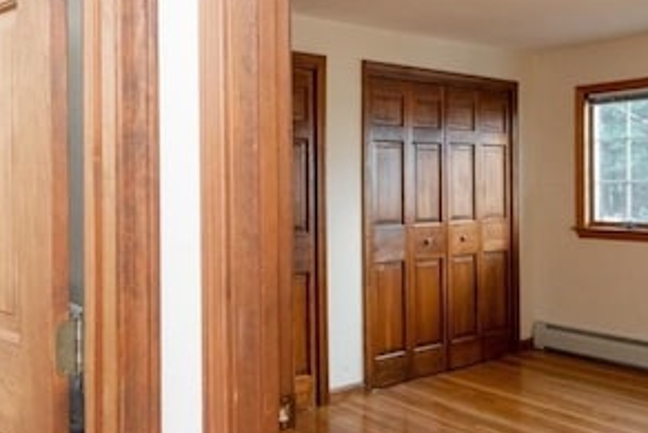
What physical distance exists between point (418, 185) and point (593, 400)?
162 cm

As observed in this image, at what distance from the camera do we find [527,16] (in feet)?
13.9

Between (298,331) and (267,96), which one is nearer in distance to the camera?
(267,96)

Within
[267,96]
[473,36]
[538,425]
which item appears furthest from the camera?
[473,36]

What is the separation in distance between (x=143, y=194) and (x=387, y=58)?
359cm

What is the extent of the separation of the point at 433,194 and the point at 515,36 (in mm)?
1202

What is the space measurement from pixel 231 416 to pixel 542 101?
16.1 feet

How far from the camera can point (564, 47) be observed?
525cm

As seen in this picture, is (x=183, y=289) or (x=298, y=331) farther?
(x=298, y=331)

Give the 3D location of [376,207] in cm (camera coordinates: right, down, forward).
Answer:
(30, -6, 438)

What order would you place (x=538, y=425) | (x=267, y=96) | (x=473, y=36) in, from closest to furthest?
1. (x=267, y=96)
2. (x=538, y=425)
3. (x=473, y=36)

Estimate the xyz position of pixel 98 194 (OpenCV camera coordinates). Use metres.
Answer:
(-0.36, -0.03, 1.05)

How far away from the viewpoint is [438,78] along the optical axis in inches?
186

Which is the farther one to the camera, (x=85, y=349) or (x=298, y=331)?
(x=298, y=331)

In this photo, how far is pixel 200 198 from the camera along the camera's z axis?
1.01 metres

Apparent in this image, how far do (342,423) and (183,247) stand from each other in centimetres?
296

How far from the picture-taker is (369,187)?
432cm

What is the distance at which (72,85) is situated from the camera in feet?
4.49

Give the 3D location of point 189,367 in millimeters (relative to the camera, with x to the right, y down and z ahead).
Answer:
(-209, 232, 1048)

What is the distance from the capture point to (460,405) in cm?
417

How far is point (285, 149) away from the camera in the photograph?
1.05m

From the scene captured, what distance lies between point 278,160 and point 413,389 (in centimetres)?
366

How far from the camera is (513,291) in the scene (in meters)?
5.38
